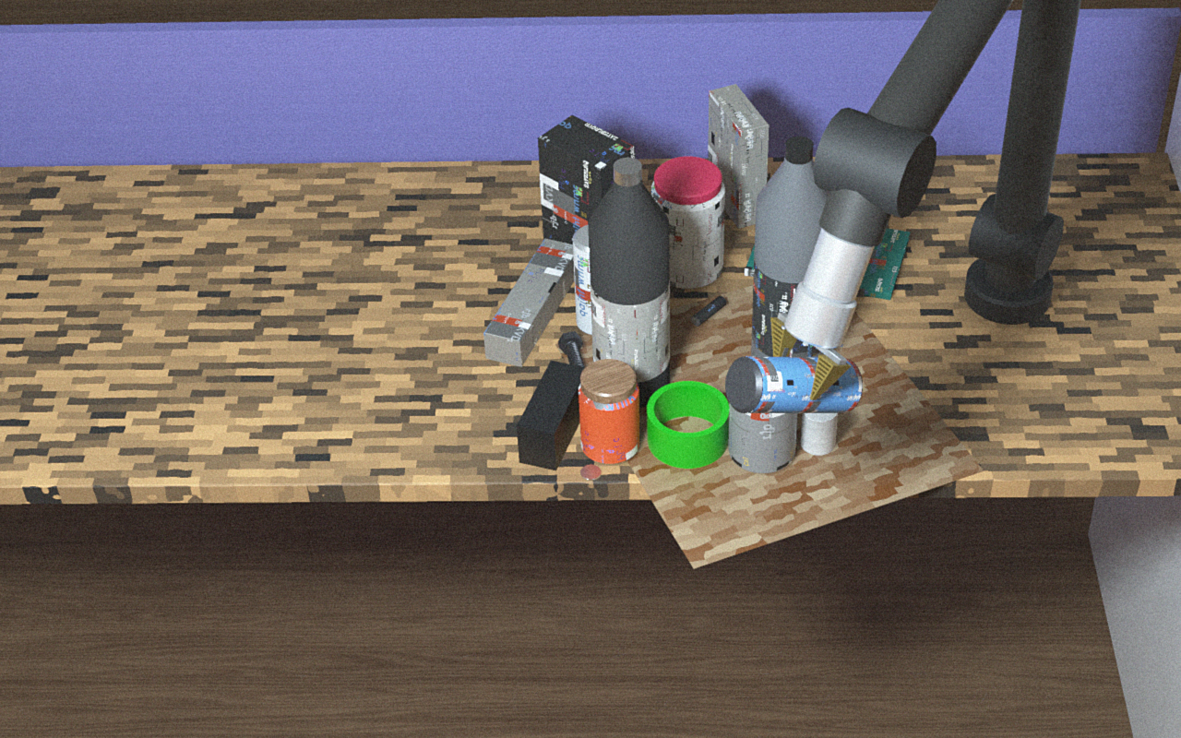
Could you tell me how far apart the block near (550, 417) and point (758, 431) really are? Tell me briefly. About 0.8ft apart.
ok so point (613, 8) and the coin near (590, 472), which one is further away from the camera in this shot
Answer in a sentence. Point (613, 8) is the farther one.
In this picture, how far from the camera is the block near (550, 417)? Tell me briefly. 7.3ft, roughly.
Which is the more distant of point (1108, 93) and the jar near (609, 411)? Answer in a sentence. I think point (1108, 93).
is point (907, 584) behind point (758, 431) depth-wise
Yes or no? Yes
